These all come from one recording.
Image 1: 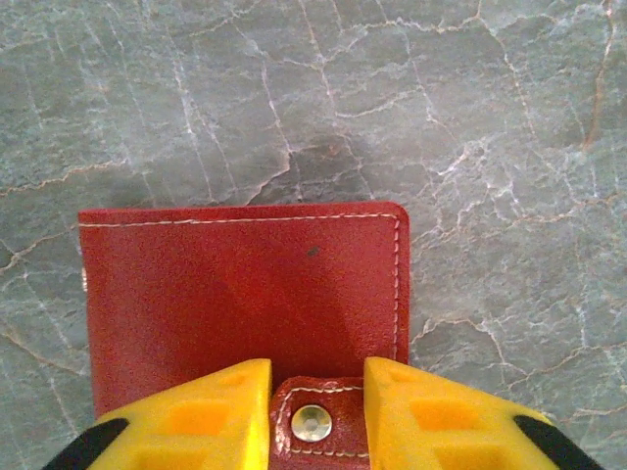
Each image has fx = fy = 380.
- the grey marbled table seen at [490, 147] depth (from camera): 3.9 inches
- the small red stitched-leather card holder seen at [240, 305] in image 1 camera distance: 3.7 inches
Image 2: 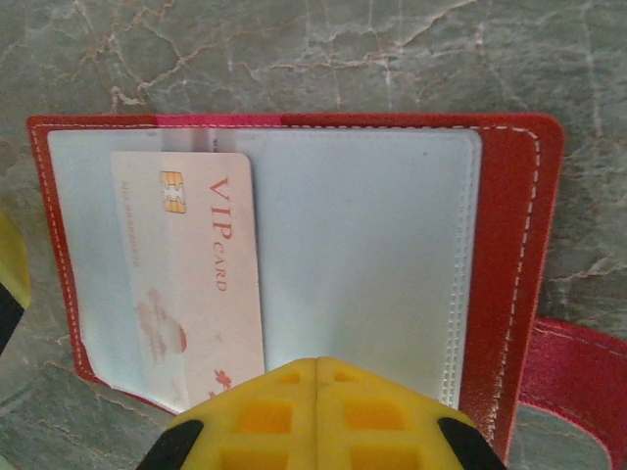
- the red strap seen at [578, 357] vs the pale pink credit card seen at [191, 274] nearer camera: the red strap
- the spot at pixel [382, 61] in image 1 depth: 3.7 inches
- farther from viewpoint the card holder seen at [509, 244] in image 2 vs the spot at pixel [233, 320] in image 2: the spot at pixel [233, 320] in image 2
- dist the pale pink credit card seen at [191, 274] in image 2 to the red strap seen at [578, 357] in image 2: 4.0 inches
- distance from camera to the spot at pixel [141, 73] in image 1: 3.7 inches
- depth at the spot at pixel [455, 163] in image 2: 3.0 inches
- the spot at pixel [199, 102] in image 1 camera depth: 3.8 inches
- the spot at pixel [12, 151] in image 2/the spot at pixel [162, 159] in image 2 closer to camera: the spot at pixel [162, 159] in image 2
